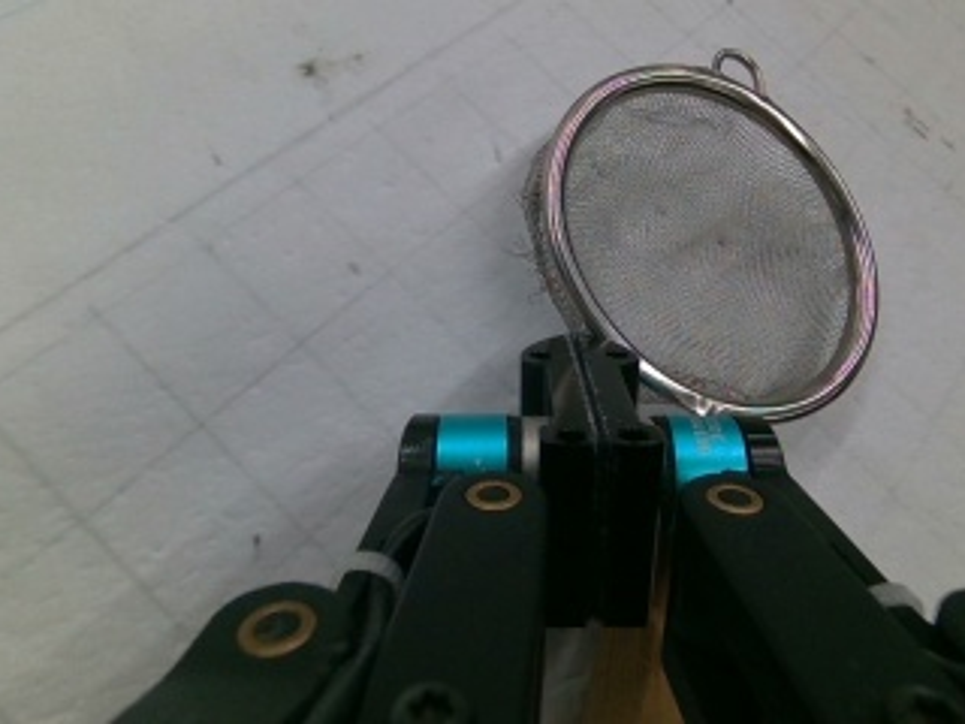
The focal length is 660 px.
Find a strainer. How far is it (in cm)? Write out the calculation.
Location: (707, 251)
Edge pixels: (585, 92), (821, 406)
Apparent span = √((821 − 585)² + (406 − 92)²) = 393 px
Physical span ≈ 6.8 cm
Distance from the camera = focal length × physical span ÷ apparent span = 660 × 6.8 ÷ 393 = 11.4 cm
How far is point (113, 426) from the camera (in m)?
0.097
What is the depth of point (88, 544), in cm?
9.1
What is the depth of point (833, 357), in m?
0.116
